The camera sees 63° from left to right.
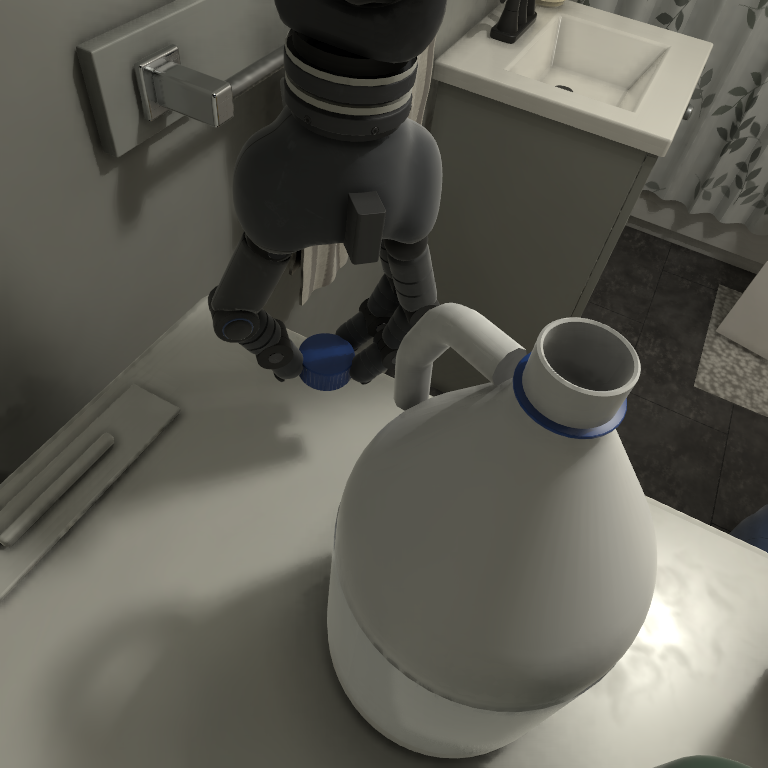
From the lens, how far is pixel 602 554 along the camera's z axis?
0.235 m

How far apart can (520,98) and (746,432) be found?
1187 millimetres

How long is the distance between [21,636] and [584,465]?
14.30 inches

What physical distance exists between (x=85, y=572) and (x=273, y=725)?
160 mm

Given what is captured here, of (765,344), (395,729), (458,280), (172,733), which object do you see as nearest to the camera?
(395,729)

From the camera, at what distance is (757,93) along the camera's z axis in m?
1.738

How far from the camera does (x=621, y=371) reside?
0.212 m

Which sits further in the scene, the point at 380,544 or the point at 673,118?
the point at 673,118

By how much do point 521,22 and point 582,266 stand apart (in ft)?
1.571

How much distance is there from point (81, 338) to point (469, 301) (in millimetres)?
991

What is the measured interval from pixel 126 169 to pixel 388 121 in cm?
36.9

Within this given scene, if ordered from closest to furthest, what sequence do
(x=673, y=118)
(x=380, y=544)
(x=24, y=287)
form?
(x=380, y=544)
(x=24, y=287)
(x=673, y=118)

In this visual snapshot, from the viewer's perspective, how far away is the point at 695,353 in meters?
1.911

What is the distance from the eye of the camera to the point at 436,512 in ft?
0.791

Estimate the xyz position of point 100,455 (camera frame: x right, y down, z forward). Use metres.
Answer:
(-0.209, 0.053, 0.464)

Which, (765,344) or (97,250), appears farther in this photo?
(765,344)

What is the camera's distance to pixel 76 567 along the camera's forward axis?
41.8cm

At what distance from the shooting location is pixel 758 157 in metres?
1.856

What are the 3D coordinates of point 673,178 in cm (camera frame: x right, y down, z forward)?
(93.1, -66.1, 201.9)

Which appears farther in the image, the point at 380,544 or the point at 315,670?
the point at 315,670

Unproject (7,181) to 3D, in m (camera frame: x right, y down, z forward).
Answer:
(-0.274, -0.148, 0.457)

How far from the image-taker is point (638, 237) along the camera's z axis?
2.256 m

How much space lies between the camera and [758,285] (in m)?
1.788
